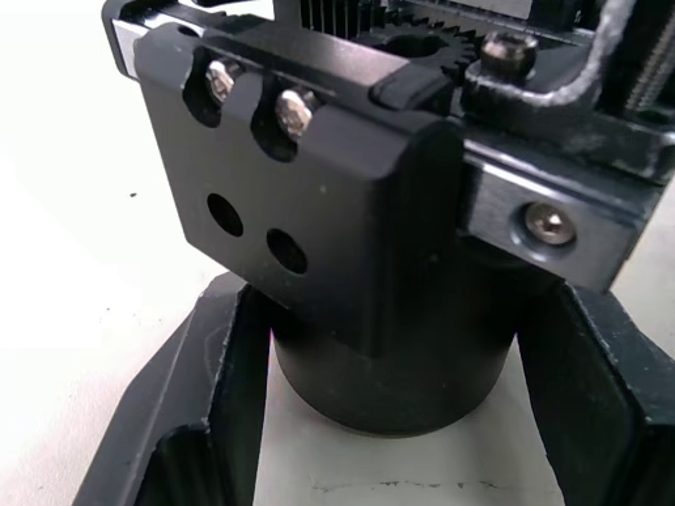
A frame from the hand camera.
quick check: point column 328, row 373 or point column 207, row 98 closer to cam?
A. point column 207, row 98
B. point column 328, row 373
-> A. point column 207, row 98
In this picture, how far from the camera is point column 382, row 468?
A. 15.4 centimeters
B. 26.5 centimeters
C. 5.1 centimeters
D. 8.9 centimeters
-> D. 8.9 centimeters
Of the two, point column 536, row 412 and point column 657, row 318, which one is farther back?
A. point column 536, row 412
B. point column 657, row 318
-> B. point column 657, row 318
